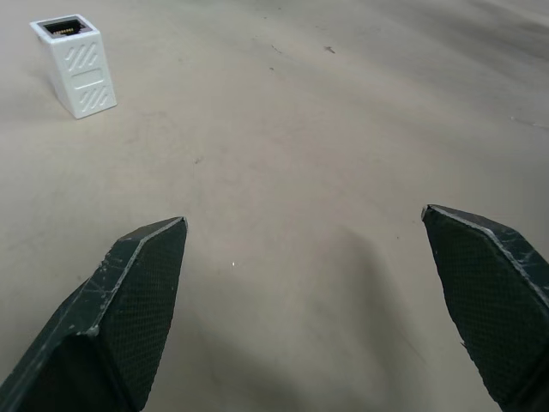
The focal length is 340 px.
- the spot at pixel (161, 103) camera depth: 6.3 inches
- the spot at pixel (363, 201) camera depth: 5.4 inches
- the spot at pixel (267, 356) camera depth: 3.7 inches
